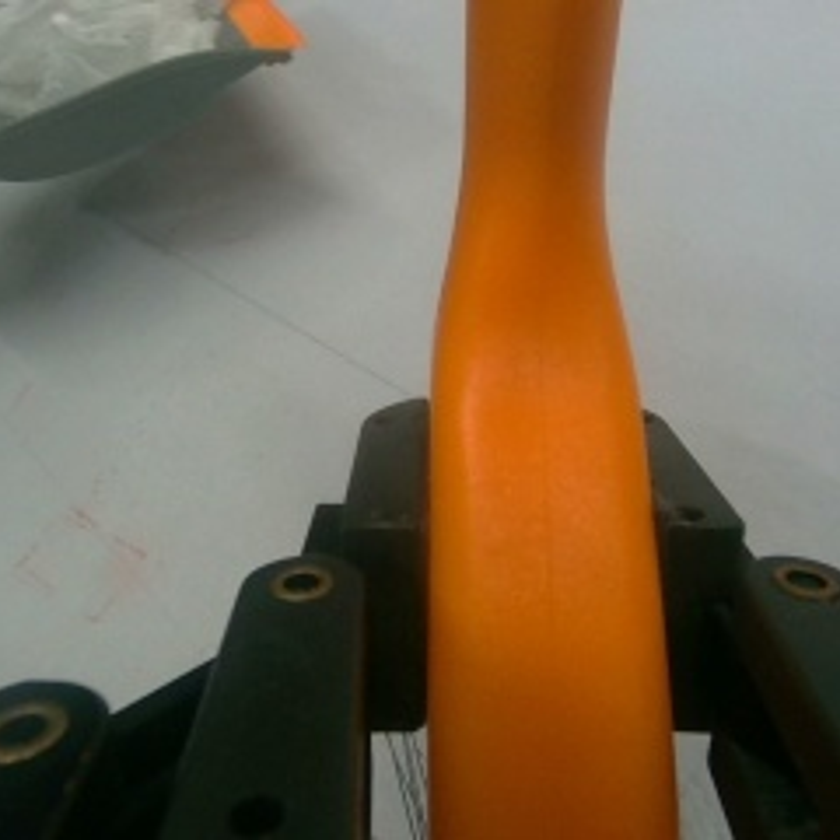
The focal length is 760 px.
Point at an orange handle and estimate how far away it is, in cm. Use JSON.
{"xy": [551, 719], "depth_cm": 6.7}
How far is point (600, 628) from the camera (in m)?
0.070
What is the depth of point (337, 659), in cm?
6.1
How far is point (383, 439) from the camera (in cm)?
9.7
